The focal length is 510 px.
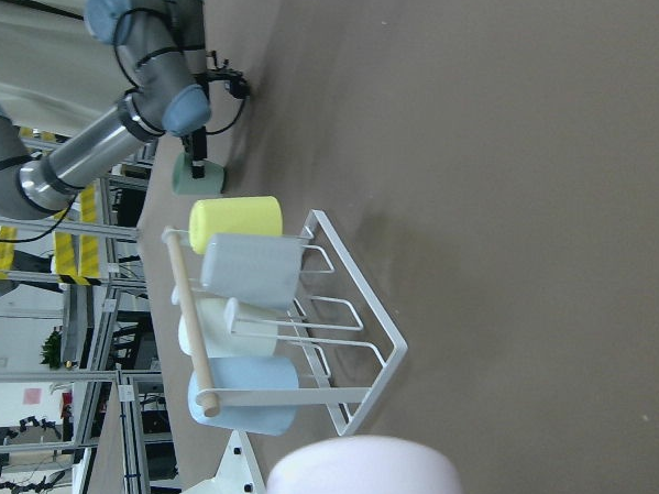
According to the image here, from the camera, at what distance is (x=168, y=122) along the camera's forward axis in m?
0.731

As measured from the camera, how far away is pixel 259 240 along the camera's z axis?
483 millimetres

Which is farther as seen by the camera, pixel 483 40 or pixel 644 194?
pixel 483 40

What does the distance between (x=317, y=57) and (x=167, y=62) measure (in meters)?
0.213

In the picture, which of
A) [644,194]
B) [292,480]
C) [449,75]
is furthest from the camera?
[449,75]

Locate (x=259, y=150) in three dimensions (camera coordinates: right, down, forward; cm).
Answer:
(-11.5, -15.9, 83.0)

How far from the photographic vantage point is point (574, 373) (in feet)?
1.062

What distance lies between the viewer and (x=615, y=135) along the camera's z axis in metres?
0.316

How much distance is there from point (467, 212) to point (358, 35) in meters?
0.293

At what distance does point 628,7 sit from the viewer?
12.38 inches

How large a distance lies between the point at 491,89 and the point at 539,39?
0.050 metres

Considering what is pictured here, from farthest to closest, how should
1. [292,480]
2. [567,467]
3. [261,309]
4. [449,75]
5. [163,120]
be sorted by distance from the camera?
[163,120], [261,309], [449,75], [567,467], [292,480]

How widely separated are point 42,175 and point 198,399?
0.543 m

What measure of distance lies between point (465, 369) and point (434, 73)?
0.870 feet

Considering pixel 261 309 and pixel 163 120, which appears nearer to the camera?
pixel 261 309

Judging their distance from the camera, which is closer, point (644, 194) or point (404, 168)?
point (644, 194)

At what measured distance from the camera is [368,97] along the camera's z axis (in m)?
0.562

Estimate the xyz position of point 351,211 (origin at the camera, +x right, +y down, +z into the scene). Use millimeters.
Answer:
(25, -39, 569)

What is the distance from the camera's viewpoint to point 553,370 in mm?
337

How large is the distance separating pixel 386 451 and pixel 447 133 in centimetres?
33.7

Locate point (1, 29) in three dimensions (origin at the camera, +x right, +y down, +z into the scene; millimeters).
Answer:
(-1137, -756, 1730)

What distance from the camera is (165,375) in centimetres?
119.7

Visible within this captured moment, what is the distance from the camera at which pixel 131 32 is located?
692 mm
